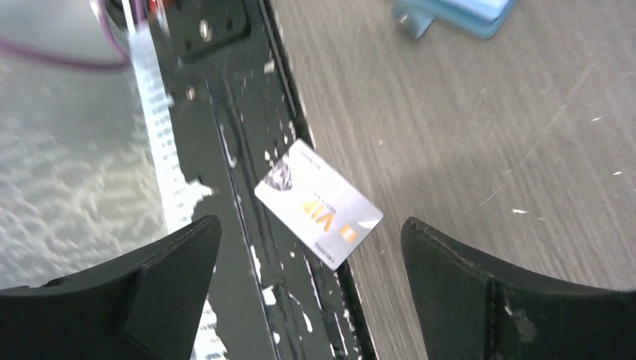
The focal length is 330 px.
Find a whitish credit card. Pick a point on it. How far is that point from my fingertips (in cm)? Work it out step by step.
Where the fingertips would meet: pixel (307, 223), depth: about 14.9 cm
Whitish credit card: pixel (312, 199), depth: about 23.9 cm
Ahead = object depth - fingertip depth = 23.9 - 14.9 = 9.0 cm
Right of the fingertips: about 0.2 cm
Down from the fingertips: about -0.7 cm
Total distance = sqrt(ahead^2 + right^2 + down^2) = sqrt(9.0^2 + 0.2^2 + (-0.7)^2) = 9.0 cm
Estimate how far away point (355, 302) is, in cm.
22.7
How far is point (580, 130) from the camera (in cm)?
19.7
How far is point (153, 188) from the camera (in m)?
0.275
